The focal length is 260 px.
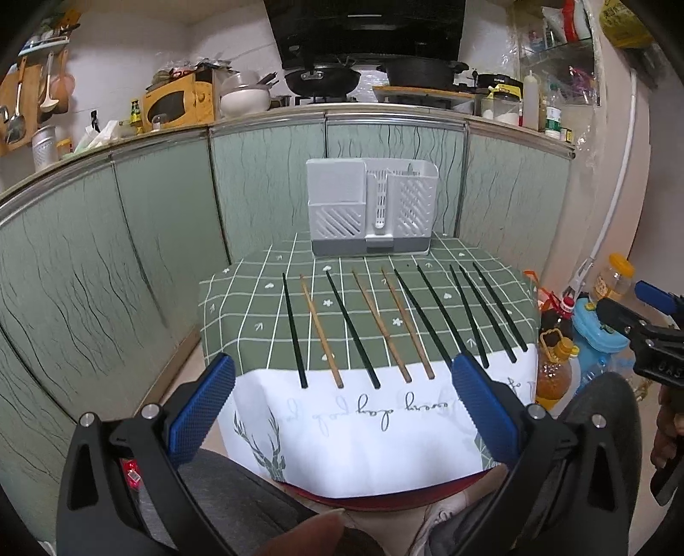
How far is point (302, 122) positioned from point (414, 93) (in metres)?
0.46

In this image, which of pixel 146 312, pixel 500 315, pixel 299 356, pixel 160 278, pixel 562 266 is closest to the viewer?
pixel 299 356

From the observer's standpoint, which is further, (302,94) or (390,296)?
(302,94)

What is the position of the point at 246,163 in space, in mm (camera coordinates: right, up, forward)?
(-346, 435, 831)

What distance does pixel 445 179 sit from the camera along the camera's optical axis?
76.0 cm

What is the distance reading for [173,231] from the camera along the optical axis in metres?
0.72

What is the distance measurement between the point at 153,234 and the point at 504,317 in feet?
2.90

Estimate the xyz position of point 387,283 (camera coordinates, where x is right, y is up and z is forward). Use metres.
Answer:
(0.076, 0.000, 0.434)

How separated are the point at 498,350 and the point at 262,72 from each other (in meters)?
1.62

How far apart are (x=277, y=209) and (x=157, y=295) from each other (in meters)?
0.52

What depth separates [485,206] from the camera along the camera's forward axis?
2.517ft

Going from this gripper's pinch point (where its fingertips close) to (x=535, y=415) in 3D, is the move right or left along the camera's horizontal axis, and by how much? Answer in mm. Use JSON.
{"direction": "right", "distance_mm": 60}

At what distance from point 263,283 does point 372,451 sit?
0.32 m

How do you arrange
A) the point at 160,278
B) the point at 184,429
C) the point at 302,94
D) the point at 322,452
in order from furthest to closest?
the point at 302,94, the point at 160,278, the point at 322,452, the point at 184,429

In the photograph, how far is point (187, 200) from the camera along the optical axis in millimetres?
756

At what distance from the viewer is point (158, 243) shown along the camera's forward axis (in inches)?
25.66

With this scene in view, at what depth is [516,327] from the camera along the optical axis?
33.7 centimetres

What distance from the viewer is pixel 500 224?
2.587 ft

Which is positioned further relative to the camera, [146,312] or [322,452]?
[146,312]

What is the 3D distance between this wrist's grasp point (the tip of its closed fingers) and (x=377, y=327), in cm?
22.8

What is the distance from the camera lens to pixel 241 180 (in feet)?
2.85

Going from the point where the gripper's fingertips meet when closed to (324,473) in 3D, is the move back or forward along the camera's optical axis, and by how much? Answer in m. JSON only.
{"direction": "forward", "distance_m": 0.071}

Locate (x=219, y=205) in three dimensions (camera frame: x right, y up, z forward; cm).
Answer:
(-49.1, 31.4, 93.8)

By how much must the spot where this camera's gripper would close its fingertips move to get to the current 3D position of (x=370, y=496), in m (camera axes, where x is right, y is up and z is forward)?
(0.026, -0.159, 0.050)

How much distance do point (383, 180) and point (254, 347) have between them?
344mm

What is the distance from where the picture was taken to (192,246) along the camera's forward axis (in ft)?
2.71

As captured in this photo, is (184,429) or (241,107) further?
(241,107)
